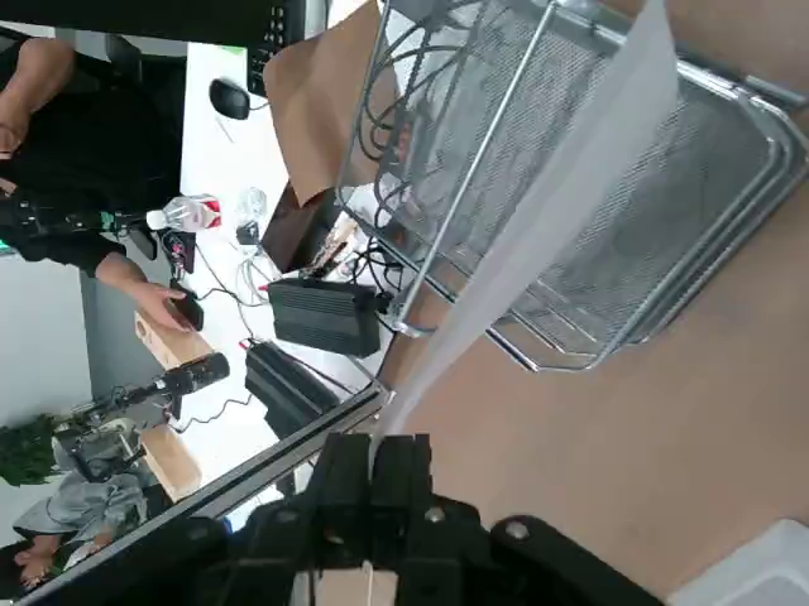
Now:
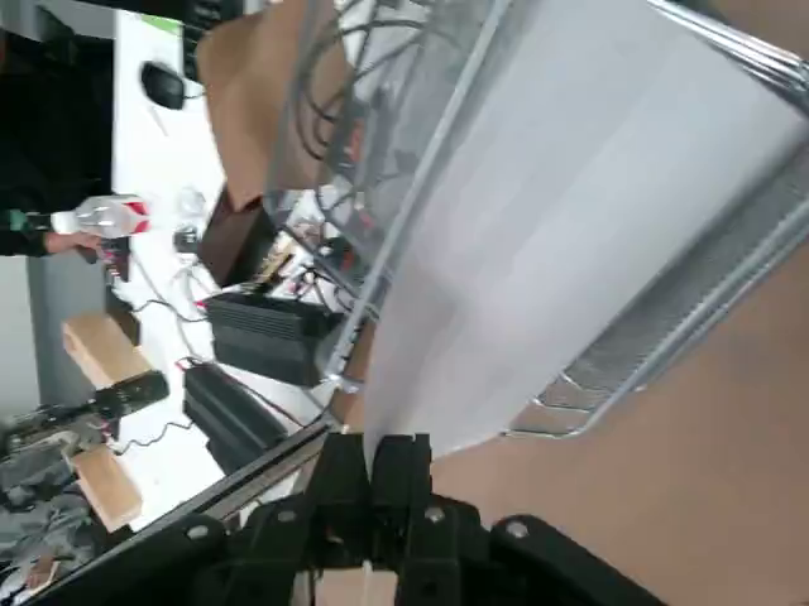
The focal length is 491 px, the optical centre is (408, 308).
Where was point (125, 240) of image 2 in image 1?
[194, 235]
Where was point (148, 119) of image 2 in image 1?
[216, 128]
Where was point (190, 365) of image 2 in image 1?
[250, 345]
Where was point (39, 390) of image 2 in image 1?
[91, 381]
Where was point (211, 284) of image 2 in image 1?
[272, 272]
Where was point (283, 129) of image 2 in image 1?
[352, 137]
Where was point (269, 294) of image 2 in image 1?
[325, 278]
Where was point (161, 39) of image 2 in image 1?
[228, 60]
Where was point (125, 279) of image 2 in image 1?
[190, 271]
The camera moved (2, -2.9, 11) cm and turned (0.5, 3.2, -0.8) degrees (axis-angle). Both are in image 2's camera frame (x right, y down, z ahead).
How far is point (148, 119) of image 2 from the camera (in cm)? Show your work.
Same point in image 1: (216, 128)
Lens distortion: small
Without the rotation = (216, 128) rotated by (-0.5, -3.2, 0.8) degrees = (187, 126)
Shift in x = 187 - 148 = 39 px
Pixels from centre = 187 - 408 = -221 px
Depth = (focal length * move right - pixels from centre * move ahead) / shift = (491 * 2 - (-221) * 11) / 39 = (982 - (-2431)) / 39 = 3413 / 39 = 87.5 cm
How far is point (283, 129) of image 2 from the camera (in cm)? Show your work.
Same point in image 1: (352, 137)
Lens distortion: small
Without the rotation = (352, 137) rotated by (-0.5, -3.2, 0.8) degrees = (327, 140)
Shift in x = 327 - 283 = 44 px
Pixels from centre = 327 - 408 = -81 px
Depth = (focal length * move right - pixels from centre * move ahead) / shift = (491 * 2 - (-81) * 11) / 44 = (982 - (-891)) / 44 = 1873 / 44 = 42.6 cm
